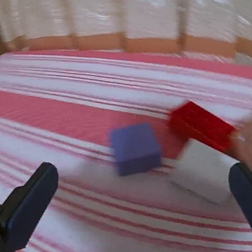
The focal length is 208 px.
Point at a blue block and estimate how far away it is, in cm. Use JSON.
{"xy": [135, 154], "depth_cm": 16.5}
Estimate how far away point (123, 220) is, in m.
0.138
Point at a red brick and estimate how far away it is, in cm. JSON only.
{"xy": [200, 126], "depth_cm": 18.5}
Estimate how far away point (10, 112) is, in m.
0.235
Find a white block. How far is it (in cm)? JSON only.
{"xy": [203, 175], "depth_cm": 14.4}
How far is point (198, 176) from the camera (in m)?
0.145
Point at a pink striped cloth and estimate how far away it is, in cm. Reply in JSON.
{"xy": [47, 111], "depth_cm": 23.7}
